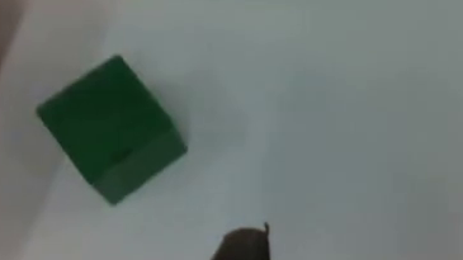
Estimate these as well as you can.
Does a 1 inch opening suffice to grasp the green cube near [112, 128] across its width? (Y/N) N
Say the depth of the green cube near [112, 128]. 0.368 meters
